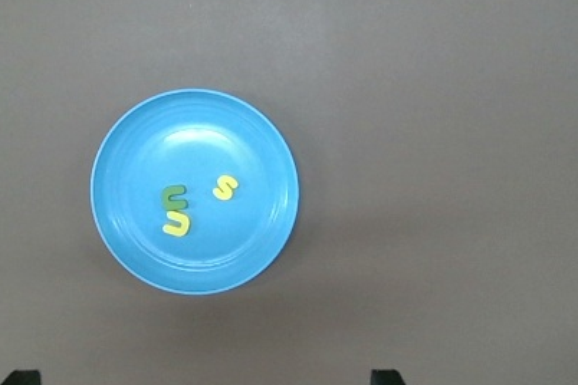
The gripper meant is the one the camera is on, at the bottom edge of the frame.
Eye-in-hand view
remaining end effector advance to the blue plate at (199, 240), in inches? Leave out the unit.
15.2
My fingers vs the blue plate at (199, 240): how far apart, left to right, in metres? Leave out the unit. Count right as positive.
-0.034
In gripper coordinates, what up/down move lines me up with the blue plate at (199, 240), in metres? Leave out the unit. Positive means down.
0.040
